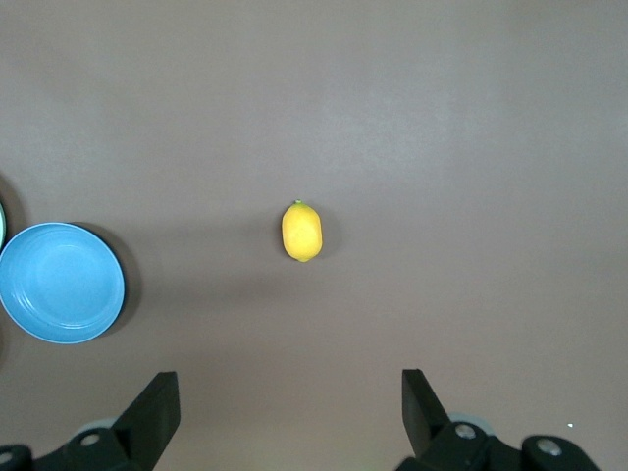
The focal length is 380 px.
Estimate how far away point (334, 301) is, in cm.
62.9
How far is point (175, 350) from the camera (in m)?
0.639
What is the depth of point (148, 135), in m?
0.583
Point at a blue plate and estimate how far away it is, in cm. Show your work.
Location: (62, 280)
Edges: (62, 223), (62, 342)
Span in pixels = 342 − 223 = 119 px
Actual span ≈ 19.6 cm
Distance = focal length × actual span ÷ span in pixels = 380 × 19.6 ÷ 119 = 62.6 cm
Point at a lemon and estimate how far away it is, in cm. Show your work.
Location: (301, 231)
Edges: (299, 200), (304, 261)
Span in pixels = √((304 − 299)² + (261 − 200)²) = 61 px
Actual span ≈ 9.2 cm
Distance = focal length × actual span ÷ span in pixels = 380 × 9.2 ÷ 61 = 57.3 cm
